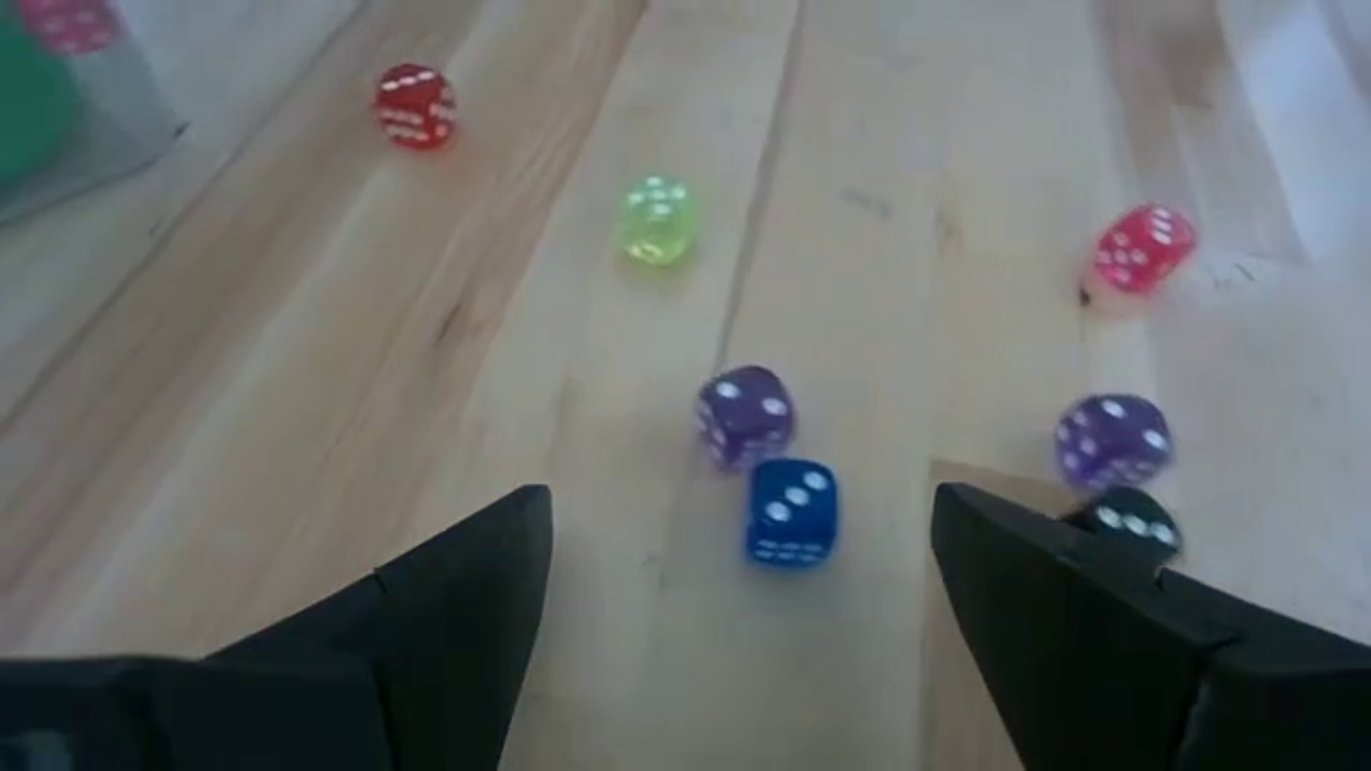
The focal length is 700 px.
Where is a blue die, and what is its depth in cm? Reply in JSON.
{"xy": [791, 515], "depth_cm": 10.7}
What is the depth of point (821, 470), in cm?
11.1
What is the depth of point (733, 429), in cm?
11.7
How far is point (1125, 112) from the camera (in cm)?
19.0
